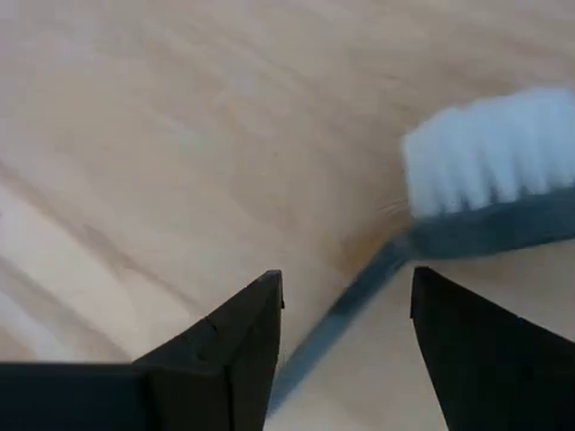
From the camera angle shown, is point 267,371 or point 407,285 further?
point 407,285

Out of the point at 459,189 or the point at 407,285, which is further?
the point at 407,285

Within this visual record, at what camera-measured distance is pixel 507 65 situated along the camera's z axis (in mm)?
89

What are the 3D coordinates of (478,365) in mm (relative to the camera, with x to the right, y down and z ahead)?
(35, 28, 69)

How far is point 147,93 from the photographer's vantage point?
13.6 cm

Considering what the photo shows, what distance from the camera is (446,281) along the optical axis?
0.305 feet

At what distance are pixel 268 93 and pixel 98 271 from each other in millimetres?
113

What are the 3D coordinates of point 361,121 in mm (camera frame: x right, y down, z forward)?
(21, -26, 108)

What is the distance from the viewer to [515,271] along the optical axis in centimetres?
10.1

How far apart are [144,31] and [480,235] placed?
0.120 metres

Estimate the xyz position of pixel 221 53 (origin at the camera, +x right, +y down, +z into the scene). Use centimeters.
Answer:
(-2.0, -5.0, 12.0)

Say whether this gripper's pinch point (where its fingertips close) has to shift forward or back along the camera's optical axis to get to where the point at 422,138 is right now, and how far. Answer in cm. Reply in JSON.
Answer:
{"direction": "back", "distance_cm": 2.3}

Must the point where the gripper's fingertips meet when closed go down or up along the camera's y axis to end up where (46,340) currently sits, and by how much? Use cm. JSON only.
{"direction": "down", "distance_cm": 4.6}

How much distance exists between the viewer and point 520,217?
73 mm

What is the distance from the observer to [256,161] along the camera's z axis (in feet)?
0.409

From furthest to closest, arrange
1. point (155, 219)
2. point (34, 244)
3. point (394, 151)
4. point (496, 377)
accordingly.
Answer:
point (34, 244), point (155, 219), point (394, 151), point (496, 377)

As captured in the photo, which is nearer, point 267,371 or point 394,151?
point 267,371

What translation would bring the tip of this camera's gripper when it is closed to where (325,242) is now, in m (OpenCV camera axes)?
(-0.004, -0.011, 0.014)

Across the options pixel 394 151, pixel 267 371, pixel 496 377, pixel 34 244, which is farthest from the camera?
pixel 34 244

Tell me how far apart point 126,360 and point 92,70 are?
12.6 centimetres

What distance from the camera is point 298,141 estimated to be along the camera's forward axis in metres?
0.117

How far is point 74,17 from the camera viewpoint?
0.461ft

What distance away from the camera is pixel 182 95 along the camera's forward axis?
0.427ft

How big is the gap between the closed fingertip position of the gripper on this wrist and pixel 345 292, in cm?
1.5

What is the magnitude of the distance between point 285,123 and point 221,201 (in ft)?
0.120

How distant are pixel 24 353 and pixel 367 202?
215 mm
